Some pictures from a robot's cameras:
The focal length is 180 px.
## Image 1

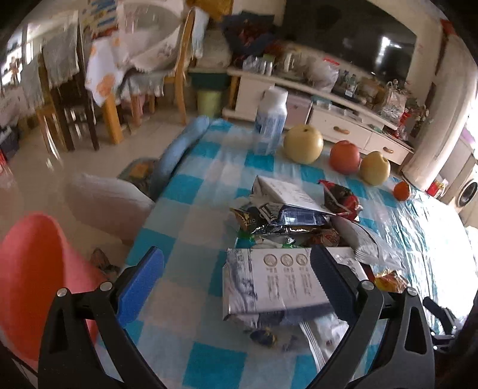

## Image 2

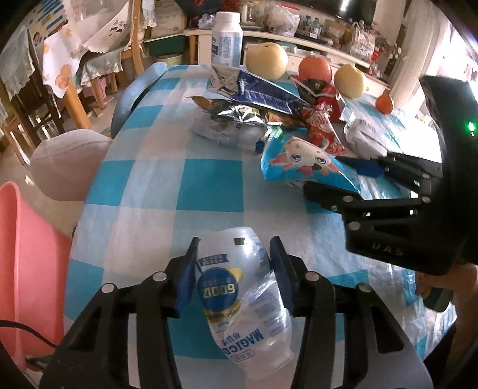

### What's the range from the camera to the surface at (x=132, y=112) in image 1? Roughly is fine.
1263 mm.

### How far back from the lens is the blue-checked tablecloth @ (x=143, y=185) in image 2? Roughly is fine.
157 mm.

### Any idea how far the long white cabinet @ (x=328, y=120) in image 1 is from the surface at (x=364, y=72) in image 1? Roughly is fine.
653 mm.

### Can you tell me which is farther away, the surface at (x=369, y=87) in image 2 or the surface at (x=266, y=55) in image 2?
The surface at (x=369, y=87) in image 2.

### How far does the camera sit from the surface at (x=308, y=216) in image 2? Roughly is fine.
151 mm.

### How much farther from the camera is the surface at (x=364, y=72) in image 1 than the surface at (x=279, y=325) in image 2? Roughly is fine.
936 mm.

